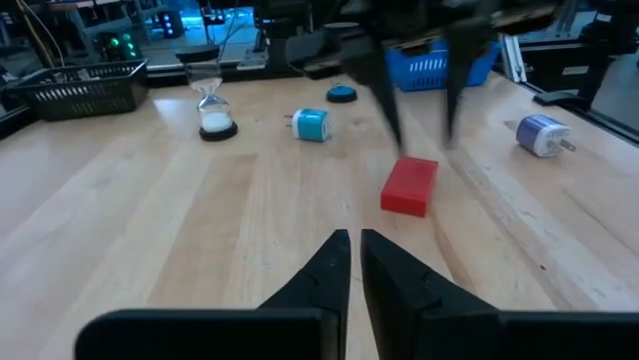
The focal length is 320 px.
- Is the red block at 409,185 narrow enough relative to a 1.7cm gripper opening?
[a] Yes
[b] No
- b
- Direction check: does moving the red block at 409,185 to the hourglass at 198,59 mean going left or right in the image?
[a] left
[b] right
- a
